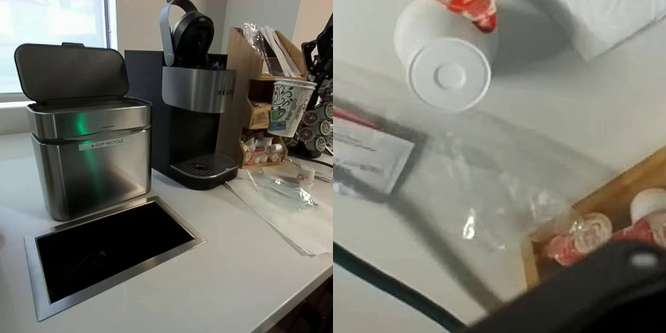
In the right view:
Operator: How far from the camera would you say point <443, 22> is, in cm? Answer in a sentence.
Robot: The distance between the lens and point <443, 22> is 36.9 cm.
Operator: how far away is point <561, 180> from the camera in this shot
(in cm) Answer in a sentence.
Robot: In this image, the depth of point <561, 180> is roughly 45.0 cm.
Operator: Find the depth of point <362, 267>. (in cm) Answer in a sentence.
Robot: Point <362, 267> lies at roughly 43.2 cm from the camera.
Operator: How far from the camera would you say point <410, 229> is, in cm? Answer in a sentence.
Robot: Point <410, 229> appears at a camera distance of 45.8 cm.
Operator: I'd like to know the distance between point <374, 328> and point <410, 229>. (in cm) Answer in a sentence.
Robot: Point <374, 328> and point <410, 229> are 7.0 cm apart.
